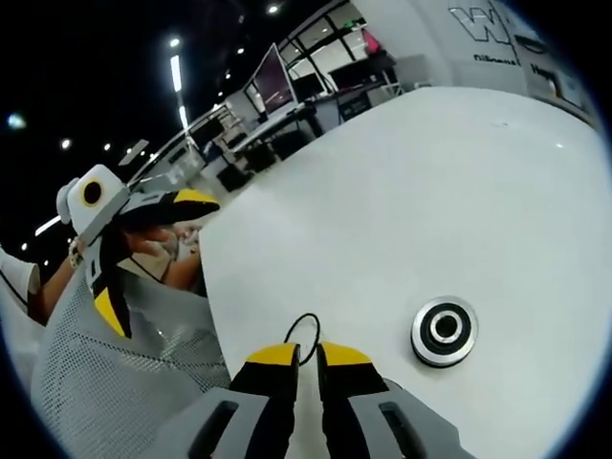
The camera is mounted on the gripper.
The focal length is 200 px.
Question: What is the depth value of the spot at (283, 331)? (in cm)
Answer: 15.9 cm.

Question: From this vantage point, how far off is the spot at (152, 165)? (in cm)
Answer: 376.9 cm.

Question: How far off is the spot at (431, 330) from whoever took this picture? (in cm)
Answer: 8.9 cm.

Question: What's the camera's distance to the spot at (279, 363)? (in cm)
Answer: 8.0 cm.

